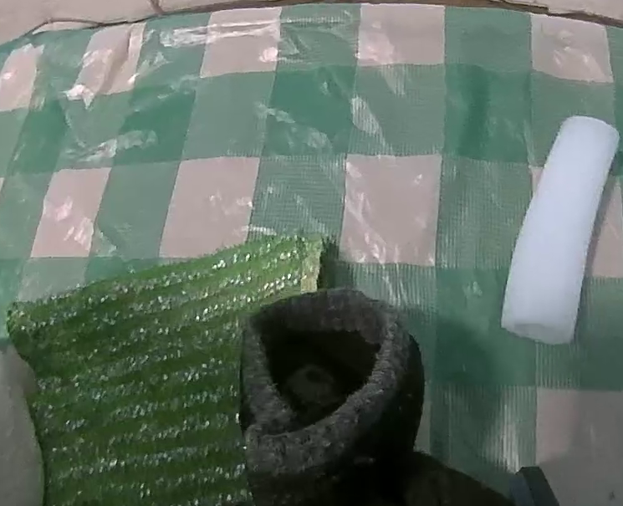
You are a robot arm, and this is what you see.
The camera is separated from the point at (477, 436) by 124 millimeters.
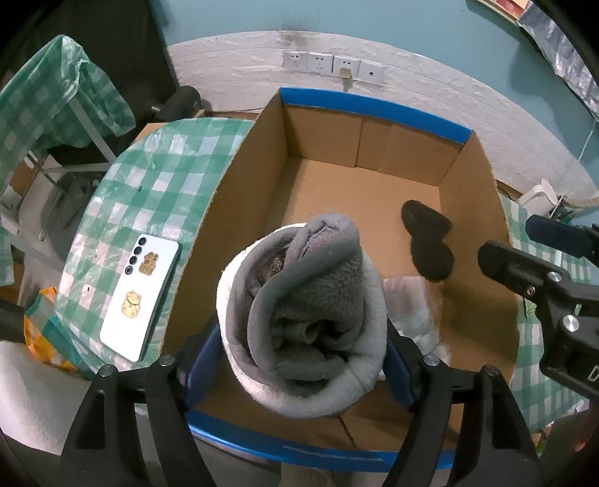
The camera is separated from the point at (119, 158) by 292 millimeters.
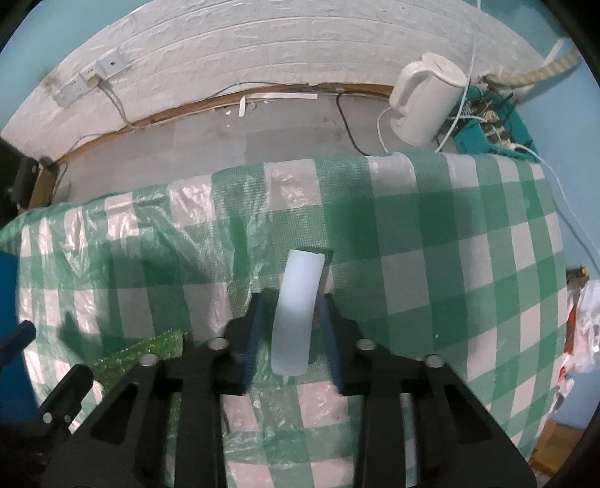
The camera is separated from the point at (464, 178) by 119 millimeters.
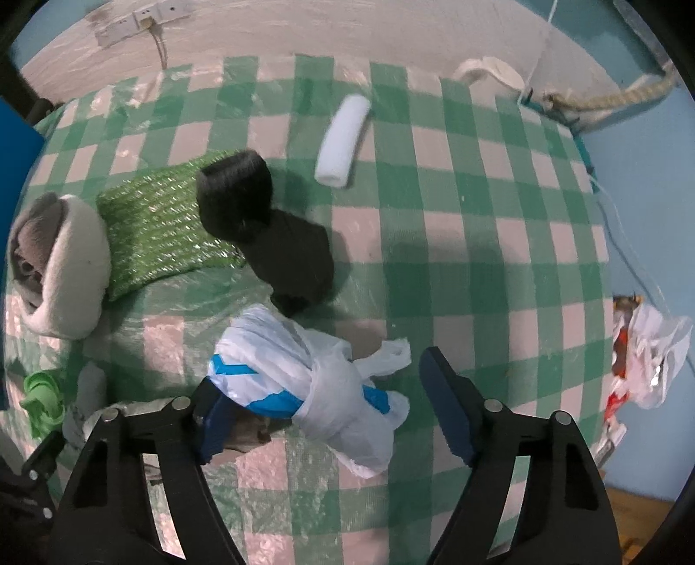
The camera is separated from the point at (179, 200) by 138 millimeters.
